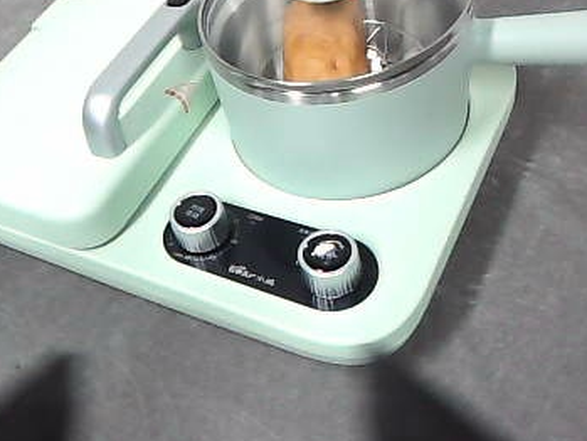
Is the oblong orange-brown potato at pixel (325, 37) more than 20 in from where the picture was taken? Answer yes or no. No.
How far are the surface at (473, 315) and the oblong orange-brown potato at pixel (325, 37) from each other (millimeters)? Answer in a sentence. The straight-line distance between the surface at (473, 315) and the oblong orange-brown potato at pixel (325, 37) is 184 mm.
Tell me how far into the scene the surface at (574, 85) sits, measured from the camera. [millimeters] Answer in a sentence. From where the picture was taken, the surface at (574, 85) is about 570 mm away.
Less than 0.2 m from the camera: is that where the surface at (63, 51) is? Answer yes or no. No.
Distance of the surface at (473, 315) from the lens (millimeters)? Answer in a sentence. The distance between the lens and the surface at (473, 315) is 463 mm.
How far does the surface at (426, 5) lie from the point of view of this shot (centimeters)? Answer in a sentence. From the viewpoint of this photo, the surface at (426, 5) is 46.4 cm away.
